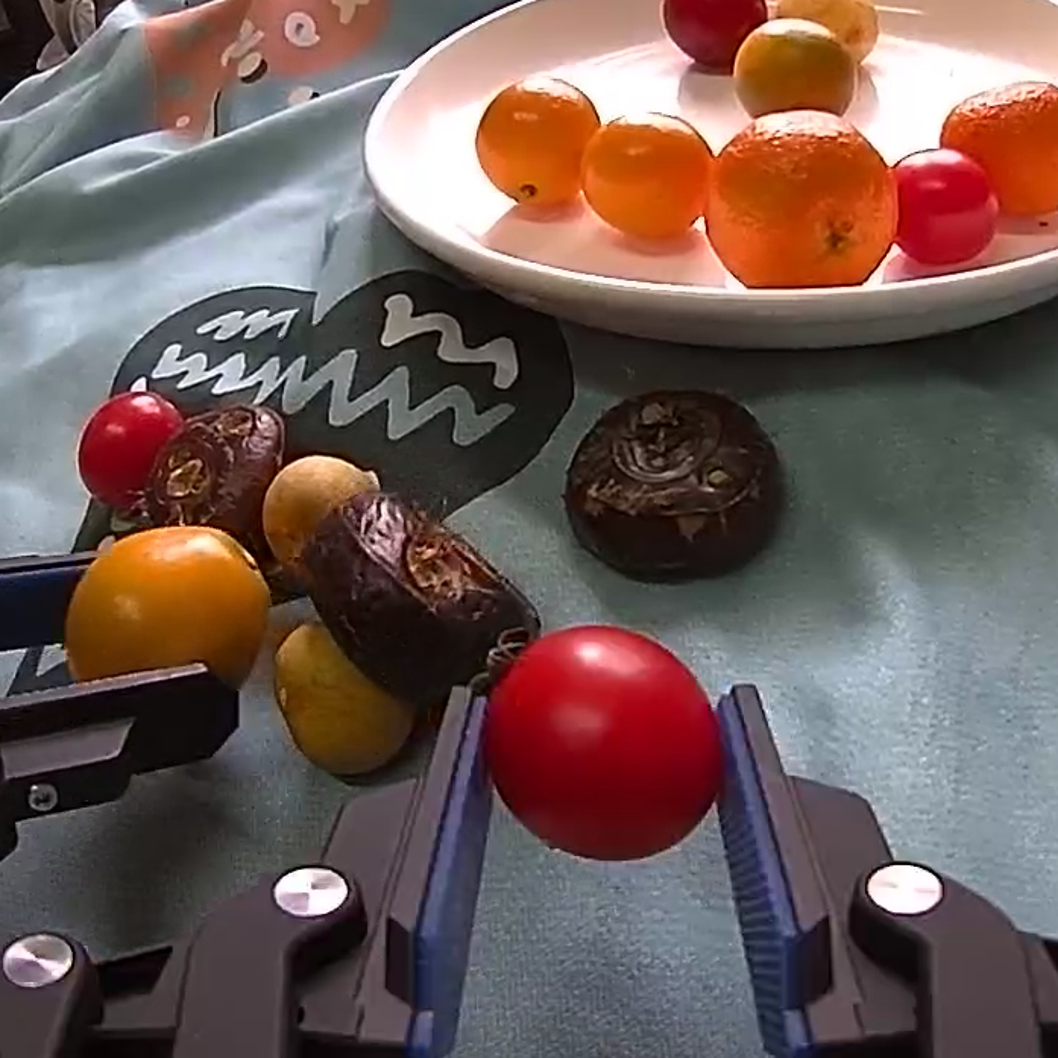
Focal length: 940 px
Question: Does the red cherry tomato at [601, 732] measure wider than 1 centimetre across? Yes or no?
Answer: Yes

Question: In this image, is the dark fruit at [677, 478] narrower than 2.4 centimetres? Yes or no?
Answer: No

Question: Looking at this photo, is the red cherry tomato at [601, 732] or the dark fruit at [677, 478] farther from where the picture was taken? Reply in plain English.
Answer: Of the red cherry tomato at [601, 732] and the dark fruit at [677, 478], the one sitting further away is the dark fruit.

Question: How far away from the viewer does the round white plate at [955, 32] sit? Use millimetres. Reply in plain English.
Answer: Relative to the camera, the round white plate at [955, 32] sits at a depth of 310 millimetres.

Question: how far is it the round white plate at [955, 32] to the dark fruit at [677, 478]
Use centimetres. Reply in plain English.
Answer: The distance separating the round white plate at [955, 32] and the dark fruit at [677, 478] is roughly 24.7 centimetres.

